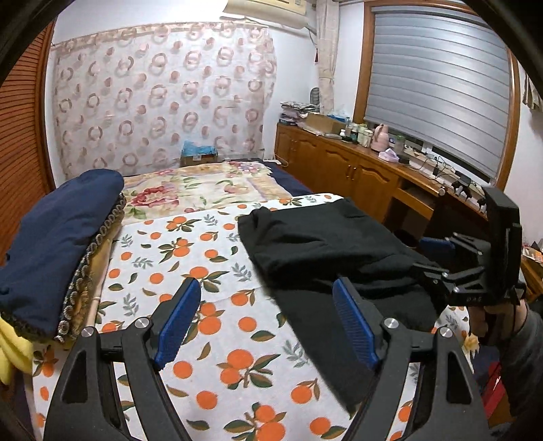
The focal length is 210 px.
**What's the front-to-back distance from the spot at (291,223) to the spot at (213,54), relative to the camera?**
~1.10 m.

**distance from camera to the spot at (315,117)?**
~1.74 m.

**Tell me the distance between the spot at (213,54) and the spot at (395,222).**
~2.20 m.

**Say how far the spot at (267,71) is from the spot at (315,117).**
~0.77 m.

